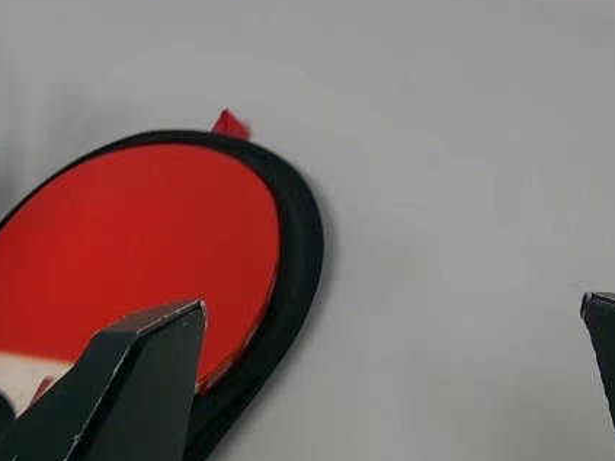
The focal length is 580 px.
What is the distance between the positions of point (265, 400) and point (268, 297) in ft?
0.15

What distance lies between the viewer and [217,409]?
9.13 inches

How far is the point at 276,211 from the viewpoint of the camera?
28.3 centimetres

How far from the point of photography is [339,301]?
26.0cm

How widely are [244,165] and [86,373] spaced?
9.53 inches

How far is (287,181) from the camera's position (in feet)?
0.98

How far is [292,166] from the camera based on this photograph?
0.31 m

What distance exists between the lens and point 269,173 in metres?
0.30

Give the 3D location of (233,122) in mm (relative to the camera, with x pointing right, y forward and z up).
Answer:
(-43, 337, 62)

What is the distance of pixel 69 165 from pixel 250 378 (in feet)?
0.56

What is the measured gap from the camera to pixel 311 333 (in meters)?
0.25

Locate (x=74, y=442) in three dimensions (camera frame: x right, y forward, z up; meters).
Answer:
(-0.024, 0.060, -0.022)

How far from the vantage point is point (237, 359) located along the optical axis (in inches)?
9.49

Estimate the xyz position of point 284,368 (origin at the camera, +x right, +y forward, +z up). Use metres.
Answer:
(-0.010, 0.243, -0.059)

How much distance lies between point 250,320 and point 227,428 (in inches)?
1.78

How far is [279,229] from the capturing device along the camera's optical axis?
0.911 ft
